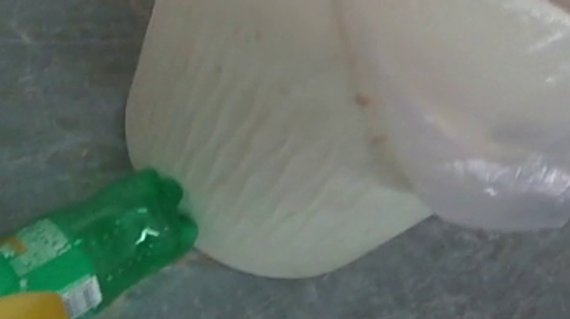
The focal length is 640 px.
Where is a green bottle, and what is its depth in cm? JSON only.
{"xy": [92, 248], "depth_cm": 32.7}
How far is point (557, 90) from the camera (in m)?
0.213
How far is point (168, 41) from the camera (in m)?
0.336
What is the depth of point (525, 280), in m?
0.540
